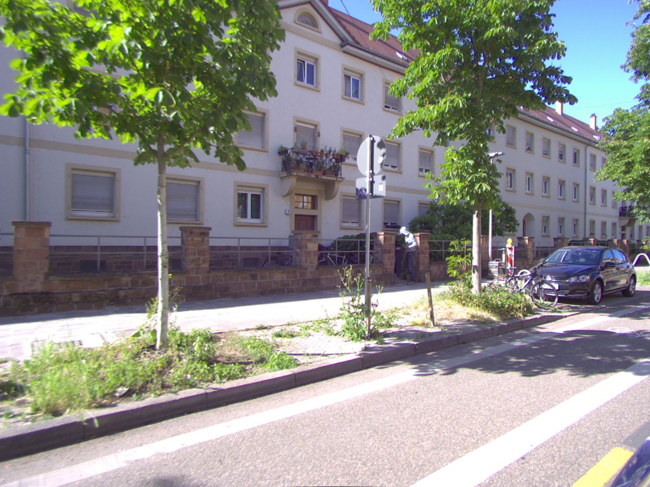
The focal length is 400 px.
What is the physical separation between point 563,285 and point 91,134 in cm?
1054

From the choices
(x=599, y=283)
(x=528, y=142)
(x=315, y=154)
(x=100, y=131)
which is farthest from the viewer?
(x=528, y=142)

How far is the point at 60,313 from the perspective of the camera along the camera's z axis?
7350mm

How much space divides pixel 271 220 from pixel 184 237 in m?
7.91

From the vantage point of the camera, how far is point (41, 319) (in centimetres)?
687

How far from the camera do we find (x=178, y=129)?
475cm

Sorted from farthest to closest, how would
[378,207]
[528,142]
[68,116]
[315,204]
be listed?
[528,142]
[378,207]
[315,204]
[68,116]

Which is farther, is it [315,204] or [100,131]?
[315,204]

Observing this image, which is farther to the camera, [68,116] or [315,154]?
[315,154]

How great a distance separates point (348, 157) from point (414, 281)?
8650 millimetres

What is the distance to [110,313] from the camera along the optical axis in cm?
750

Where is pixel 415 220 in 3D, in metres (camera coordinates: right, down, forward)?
(4.54, -1.12, 19.99)

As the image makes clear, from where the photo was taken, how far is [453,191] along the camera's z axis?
27.8 feet

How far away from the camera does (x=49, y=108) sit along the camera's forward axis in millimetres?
3988

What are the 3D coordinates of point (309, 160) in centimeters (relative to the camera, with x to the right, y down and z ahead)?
(-65, -351, 1773)

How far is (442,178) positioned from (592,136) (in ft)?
110

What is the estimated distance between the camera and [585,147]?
1364 inches

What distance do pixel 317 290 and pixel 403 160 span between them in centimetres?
1265

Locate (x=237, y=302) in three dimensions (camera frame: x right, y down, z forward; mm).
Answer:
(-1895, 1229, 8812)

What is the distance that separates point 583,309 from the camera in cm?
914

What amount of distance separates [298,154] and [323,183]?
82.8 inches

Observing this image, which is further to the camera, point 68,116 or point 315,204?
point 315,204

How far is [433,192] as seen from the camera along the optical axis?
8.56 meters
